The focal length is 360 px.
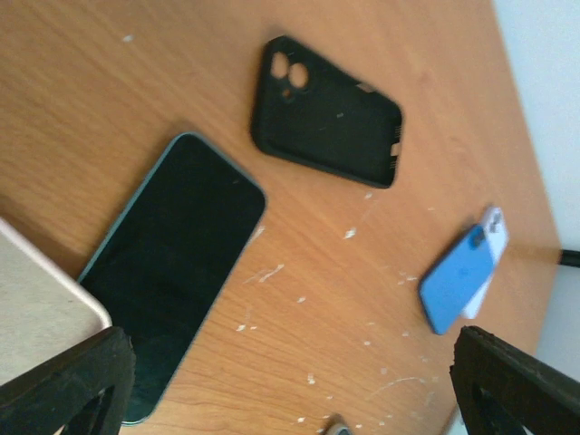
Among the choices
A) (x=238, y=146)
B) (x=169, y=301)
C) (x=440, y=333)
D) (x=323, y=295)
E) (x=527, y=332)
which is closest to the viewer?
(x=169, y=301)

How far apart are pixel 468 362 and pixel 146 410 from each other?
0.17 m

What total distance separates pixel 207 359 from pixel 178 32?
0.614ft

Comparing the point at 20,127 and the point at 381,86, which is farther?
the point at 381,86

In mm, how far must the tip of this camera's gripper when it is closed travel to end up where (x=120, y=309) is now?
113

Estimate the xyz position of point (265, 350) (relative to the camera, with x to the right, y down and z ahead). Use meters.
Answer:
(-0.015, 0.091, 0.246)

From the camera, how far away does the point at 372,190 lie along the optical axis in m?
0.31

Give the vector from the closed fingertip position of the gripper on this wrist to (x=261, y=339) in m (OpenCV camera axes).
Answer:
(-0.019, 0.048, 0.148)

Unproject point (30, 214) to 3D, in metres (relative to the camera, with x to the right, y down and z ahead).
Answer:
(-0.110, -0.002, 0.151)

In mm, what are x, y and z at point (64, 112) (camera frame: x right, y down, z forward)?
(-99, -47, 156)

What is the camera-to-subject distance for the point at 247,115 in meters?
0.22

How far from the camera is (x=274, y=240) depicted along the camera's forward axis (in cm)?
24.2

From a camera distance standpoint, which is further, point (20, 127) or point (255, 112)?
point (255, 112)

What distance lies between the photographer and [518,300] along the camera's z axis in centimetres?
62.8

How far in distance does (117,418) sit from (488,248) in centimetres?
47.2

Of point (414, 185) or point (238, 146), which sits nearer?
point (238, 146)

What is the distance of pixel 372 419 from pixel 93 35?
1.239ft

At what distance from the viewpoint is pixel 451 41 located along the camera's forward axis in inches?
15.04

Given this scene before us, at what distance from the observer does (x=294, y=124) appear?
0.24 meters

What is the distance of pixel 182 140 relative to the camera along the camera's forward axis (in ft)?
0.60

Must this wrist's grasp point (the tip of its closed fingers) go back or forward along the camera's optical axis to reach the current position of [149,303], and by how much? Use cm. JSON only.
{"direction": "forward", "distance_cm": 8.6}

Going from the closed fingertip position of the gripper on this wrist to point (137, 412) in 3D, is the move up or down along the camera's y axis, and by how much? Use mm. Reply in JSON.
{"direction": "down", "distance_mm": 65}

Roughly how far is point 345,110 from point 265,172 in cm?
8.8

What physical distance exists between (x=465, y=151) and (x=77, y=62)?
411mm

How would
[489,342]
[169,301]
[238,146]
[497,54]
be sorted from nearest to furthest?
[489,342] < [169,301] < [238,146] < [497,54]

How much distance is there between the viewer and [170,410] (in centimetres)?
20.2

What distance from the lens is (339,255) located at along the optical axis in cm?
28.9
